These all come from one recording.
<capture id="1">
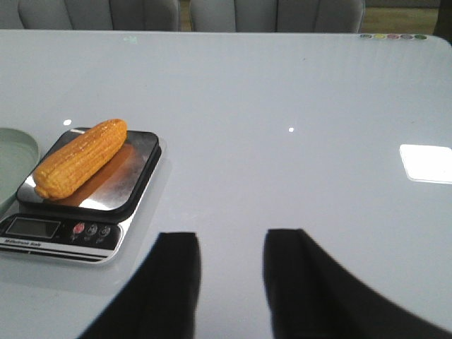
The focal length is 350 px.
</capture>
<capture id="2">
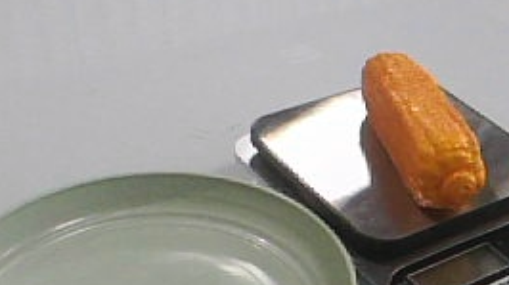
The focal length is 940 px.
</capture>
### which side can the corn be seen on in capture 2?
right

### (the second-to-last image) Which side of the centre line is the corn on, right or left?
left

